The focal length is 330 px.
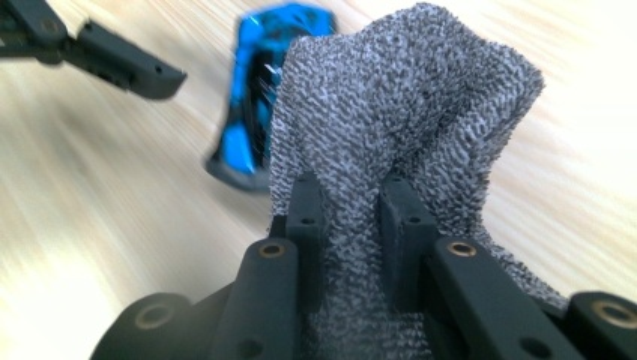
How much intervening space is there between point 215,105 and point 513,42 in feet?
0.680

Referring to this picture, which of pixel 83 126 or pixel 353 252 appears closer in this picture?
pixel 353 252

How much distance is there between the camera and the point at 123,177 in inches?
8.08

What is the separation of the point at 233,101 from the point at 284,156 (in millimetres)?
108

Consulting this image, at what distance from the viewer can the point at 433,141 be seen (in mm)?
97

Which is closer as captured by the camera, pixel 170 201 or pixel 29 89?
pixel 170 201

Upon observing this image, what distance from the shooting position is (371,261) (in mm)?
87

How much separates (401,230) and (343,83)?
1.78 inches

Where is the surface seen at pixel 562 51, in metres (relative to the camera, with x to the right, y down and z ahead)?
(0.163, -0.086, 0.215)

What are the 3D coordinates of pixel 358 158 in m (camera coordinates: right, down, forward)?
(0.011, -0.006, 0.091)

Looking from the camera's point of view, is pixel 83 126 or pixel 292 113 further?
pixel 83 126

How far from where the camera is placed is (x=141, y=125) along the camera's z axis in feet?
0.722

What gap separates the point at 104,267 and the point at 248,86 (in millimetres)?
132

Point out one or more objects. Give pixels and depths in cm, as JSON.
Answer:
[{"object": "grey knitted cloth", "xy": [406, 96], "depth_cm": 9.1}, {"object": "blue toy car", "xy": [259, 90], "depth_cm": 18.3}]

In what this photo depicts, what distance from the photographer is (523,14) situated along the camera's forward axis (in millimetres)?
230

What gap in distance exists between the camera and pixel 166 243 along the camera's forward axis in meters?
0.186

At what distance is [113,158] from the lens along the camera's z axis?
0.694 feet

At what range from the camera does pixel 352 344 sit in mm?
83
